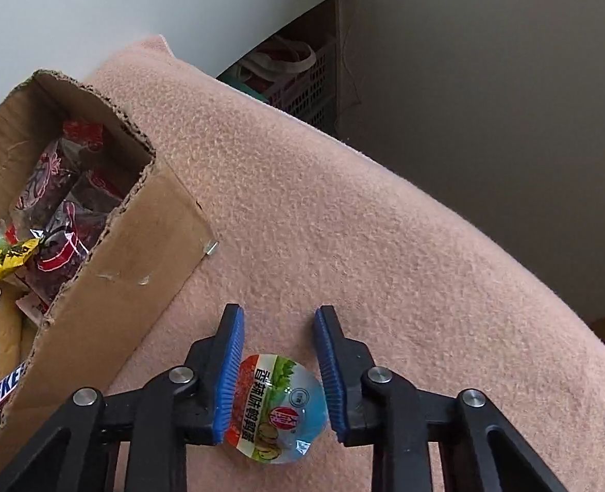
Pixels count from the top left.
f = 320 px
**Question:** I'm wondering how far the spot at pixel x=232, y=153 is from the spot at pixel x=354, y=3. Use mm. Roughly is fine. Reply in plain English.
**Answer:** About 527 millimeters.

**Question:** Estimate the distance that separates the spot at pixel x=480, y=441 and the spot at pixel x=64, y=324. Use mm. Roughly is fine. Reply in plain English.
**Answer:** Just about 111 millimeters.

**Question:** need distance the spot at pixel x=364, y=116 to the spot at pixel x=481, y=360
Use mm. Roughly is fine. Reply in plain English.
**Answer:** It's about 716 millimeters.

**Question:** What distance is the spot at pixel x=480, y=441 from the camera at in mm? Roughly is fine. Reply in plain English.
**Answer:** That's 53 millimeters.

